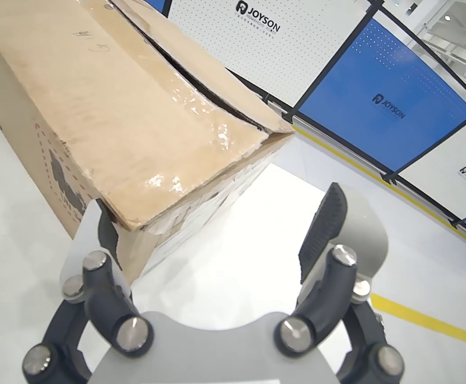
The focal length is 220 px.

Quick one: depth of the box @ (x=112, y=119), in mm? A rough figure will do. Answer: 148 millimetres
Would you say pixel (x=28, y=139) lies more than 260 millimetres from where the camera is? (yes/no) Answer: no
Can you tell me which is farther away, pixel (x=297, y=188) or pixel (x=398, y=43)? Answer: pixel (x=398, y=43)
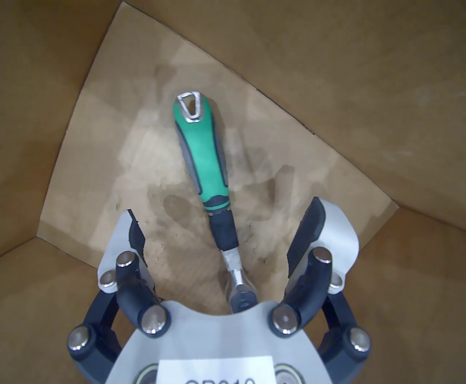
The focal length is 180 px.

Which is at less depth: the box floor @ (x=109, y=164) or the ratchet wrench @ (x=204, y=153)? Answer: the ratchet wrench
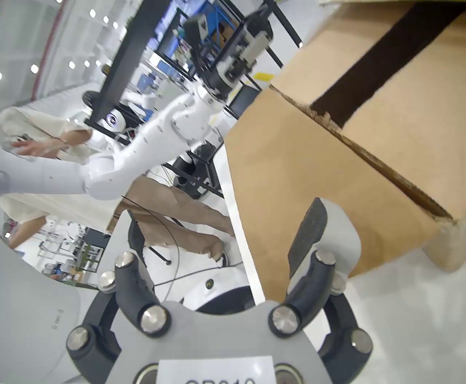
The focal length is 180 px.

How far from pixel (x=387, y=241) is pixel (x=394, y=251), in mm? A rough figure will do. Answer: 7 millimetres
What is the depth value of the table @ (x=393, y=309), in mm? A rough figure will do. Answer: 187 millimetres
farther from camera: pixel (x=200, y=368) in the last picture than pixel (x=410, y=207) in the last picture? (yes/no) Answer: no
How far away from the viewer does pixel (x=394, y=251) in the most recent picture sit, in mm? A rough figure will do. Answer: 102 millimetres
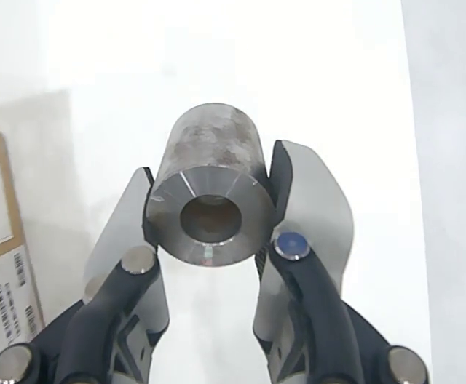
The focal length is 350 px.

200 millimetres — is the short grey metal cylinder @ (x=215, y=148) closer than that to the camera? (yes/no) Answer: yes
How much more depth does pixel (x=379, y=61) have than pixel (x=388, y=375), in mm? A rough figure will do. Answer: 209 millimetres
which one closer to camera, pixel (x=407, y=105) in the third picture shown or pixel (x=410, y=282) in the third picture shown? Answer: pixel (x=407, y=105) in the third picture shown
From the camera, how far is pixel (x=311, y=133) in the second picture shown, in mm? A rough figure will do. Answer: 144 millimetres
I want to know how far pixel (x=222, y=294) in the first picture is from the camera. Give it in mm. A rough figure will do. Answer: 290 millimetres
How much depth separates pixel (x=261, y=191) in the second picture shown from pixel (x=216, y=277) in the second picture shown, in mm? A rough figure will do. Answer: 29 millimetres
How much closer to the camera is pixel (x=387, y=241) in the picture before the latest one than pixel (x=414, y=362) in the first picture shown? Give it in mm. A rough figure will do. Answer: 1167 millimetres
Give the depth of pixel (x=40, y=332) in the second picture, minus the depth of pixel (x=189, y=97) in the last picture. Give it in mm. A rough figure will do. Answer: -188 millimetres
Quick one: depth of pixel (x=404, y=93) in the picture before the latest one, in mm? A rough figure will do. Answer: 124 millimetres
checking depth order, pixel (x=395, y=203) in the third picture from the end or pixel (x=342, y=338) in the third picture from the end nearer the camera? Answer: pixel (x=342, y=338) in the third picture from the end
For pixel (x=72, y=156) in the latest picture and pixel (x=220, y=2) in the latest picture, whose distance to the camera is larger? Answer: pixel (x=72, y=156) in the latest picture
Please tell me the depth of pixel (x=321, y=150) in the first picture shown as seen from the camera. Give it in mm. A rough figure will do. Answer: 2106 millimetres
